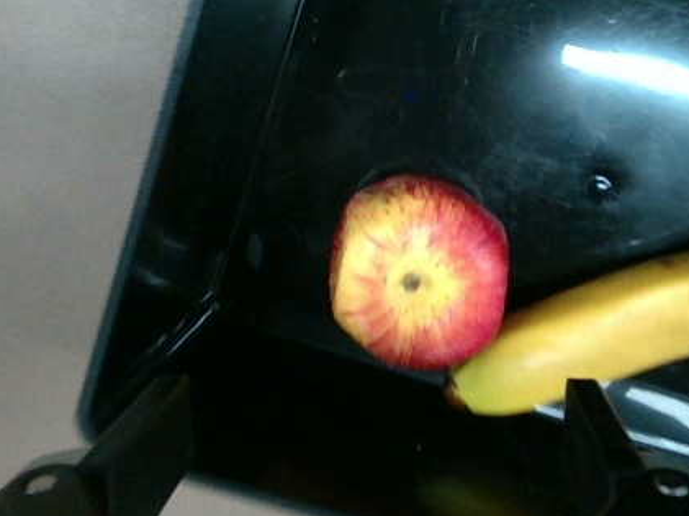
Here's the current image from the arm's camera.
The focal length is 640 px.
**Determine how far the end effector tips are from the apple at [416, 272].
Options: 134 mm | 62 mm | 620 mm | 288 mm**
62 mm

